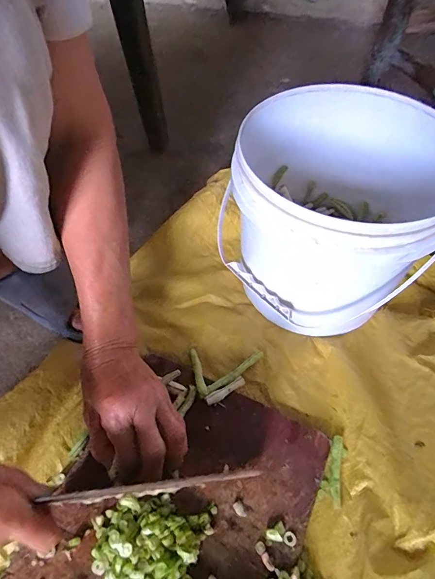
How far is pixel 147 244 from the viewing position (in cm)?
49.3

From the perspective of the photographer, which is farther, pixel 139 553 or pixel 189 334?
pixel 189 334

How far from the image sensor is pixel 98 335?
355 millimetres

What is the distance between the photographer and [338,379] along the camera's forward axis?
0.400 meters

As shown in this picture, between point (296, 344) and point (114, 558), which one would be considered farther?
point (296, 344)

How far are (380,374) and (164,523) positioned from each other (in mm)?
261

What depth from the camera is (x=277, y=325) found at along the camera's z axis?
450 mm

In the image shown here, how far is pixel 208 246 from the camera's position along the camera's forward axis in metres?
0.515

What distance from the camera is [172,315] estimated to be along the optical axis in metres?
0.448

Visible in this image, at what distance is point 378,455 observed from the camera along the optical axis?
336 mm

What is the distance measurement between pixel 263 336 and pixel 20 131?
12.66 inches

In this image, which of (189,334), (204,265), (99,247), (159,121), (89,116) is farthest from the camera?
(159,121)

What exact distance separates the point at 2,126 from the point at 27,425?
0.283 m

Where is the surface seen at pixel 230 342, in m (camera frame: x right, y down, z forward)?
(0.016, 0.062, 0.428)

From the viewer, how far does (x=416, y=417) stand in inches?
13.68

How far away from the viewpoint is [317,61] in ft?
2.845

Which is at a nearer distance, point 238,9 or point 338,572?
point 338,572

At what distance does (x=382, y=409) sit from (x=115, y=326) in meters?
0.275

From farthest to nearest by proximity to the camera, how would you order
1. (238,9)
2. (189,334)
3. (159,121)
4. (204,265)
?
(238,9) > (159,121) > (204,265) > (189,334)

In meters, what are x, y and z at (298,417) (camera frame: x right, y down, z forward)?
(0.083, 0.133, 0.380)

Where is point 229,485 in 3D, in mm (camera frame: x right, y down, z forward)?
(11, 182, 341)

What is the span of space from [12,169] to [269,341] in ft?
1.024

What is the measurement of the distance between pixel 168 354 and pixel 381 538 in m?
0.262
